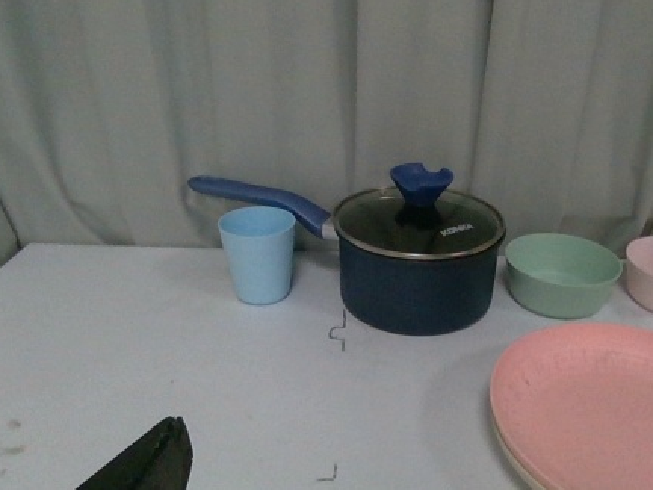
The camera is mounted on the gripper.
the spot at (105,418)–the spot at (156,440) distance (centimetres) = 43
lens-to-spot at (167,124) distance (centimetres) = 65
measured depth of the spot at (439,300) (centimetres) = 55
distance from the spot at (439,300) to the spot at (611,141) (centimetres) = 27
depth to the spot at (215,375) (centimetres) = 53
